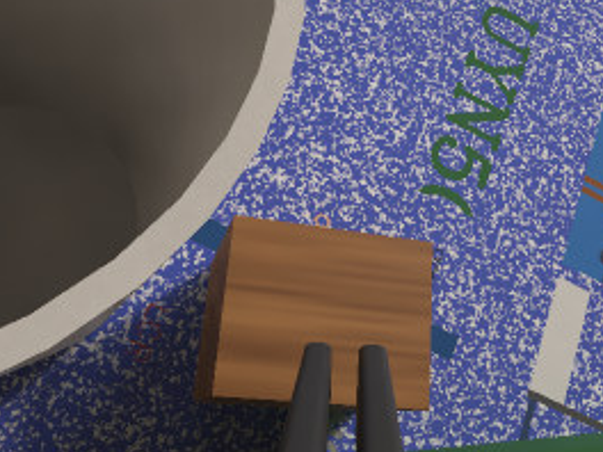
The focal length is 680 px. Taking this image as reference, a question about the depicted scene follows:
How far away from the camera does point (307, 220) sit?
178mm

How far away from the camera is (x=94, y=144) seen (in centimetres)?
16.7

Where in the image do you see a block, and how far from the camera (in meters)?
(314,302), 0.126 meters

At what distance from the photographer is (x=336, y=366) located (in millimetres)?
124

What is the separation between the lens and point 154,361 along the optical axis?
16.1 centimetres

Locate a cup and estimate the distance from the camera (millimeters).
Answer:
(10,51), 146 millimeters

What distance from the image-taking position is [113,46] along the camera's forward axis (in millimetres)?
132

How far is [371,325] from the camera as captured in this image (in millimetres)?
127

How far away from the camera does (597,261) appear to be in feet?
0.64
